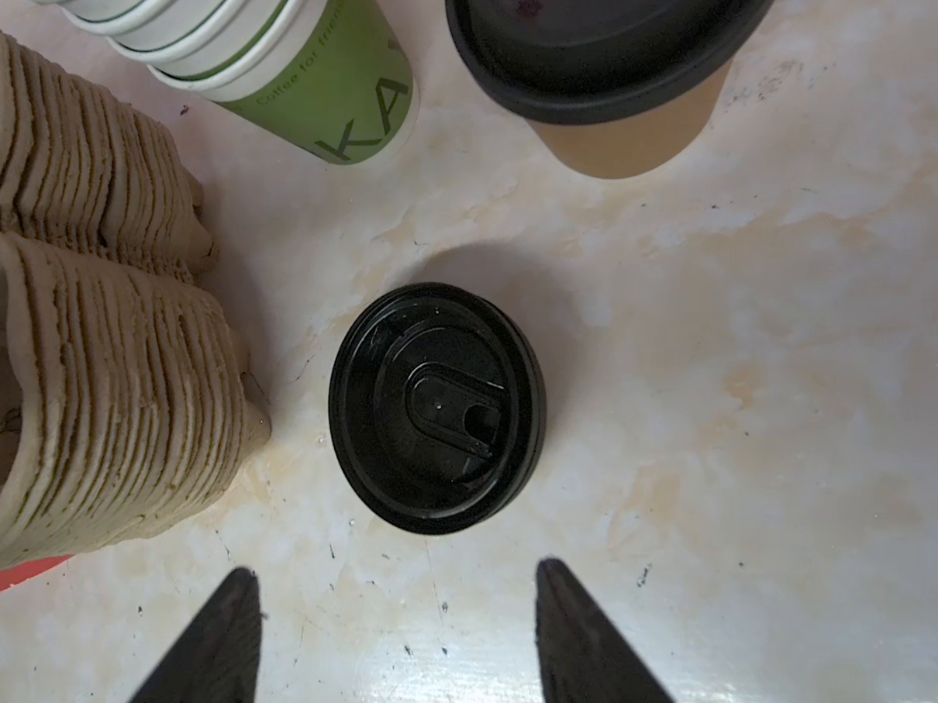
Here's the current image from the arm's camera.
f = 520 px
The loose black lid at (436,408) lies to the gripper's right.
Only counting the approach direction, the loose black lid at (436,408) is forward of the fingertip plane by 117 mm.
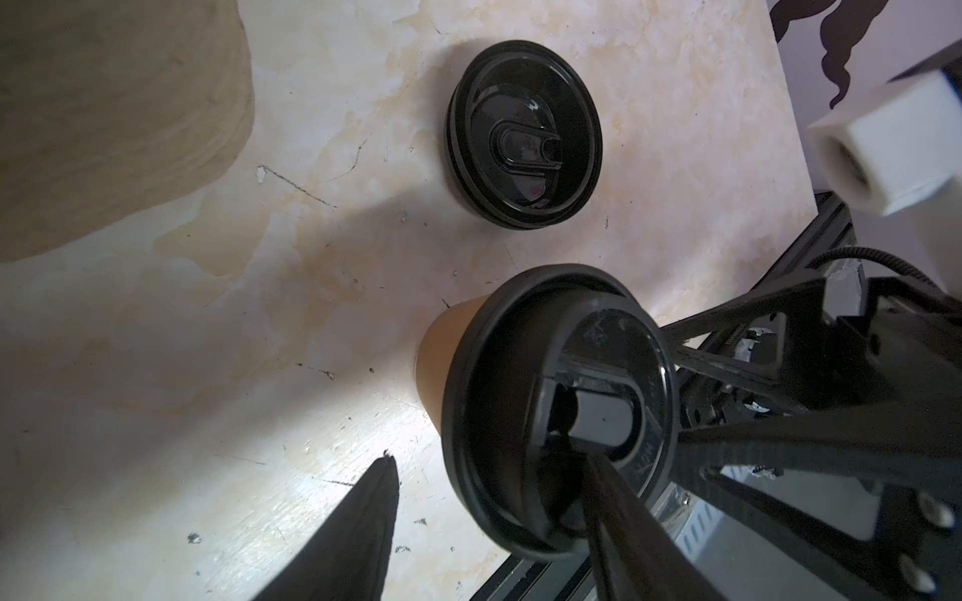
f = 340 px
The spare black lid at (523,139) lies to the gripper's right.
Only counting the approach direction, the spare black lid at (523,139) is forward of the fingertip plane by 147 mm.
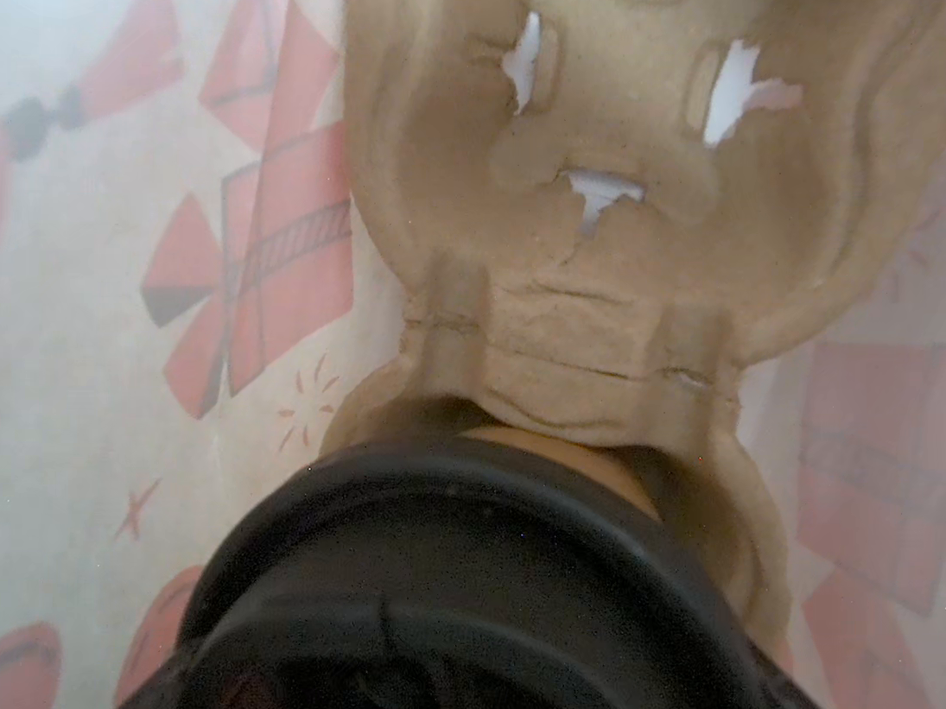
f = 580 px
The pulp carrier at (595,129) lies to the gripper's right.
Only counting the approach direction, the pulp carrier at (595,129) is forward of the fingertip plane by 65 mm.
